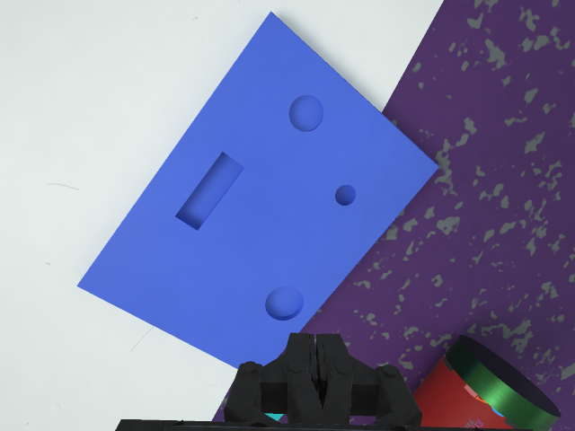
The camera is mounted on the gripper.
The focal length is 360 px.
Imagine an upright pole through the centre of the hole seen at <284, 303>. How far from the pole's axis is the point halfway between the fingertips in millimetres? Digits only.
23
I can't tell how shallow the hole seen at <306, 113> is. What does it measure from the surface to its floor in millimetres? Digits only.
3
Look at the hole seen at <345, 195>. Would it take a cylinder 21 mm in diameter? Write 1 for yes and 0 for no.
0
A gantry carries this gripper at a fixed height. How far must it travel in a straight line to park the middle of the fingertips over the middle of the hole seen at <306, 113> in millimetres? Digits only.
85
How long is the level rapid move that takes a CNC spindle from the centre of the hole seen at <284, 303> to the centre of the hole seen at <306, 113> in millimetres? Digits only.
108
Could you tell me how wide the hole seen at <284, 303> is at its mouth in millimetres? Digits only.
23
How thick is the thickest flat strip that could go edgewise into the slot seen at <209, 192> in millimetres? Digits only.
14
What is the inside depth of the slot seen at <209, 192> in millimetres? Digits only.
6
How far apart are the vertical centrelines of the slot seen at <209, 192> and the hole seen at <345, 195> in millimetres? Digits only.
73
